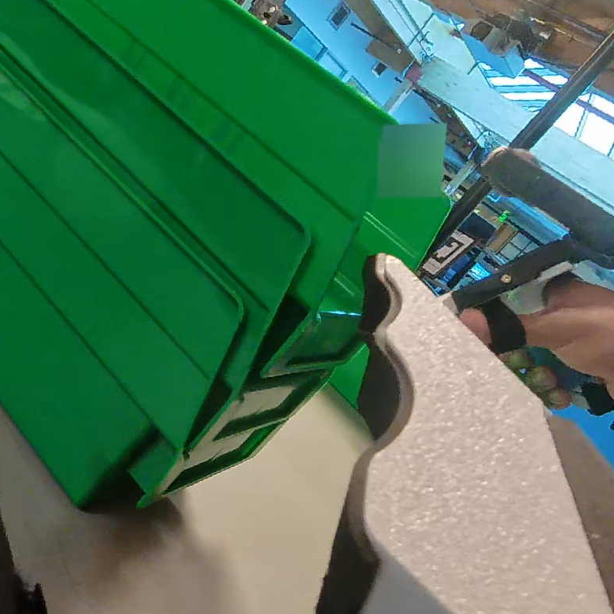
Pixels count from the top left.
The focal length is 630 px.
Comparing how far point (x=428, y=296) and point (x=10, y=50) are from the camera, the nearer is point (x=428, y=296).
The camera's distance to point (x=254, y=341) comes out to 0.189 meters.
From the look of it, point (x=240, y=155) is 0.189 meters from the camera.
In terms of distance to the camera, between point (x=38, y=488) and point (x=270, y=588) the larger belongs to point (x=270, y=588).
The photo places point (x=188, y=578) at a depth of 0.229 meters.
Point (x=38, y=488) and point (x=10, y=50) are 0.160 meters apart.
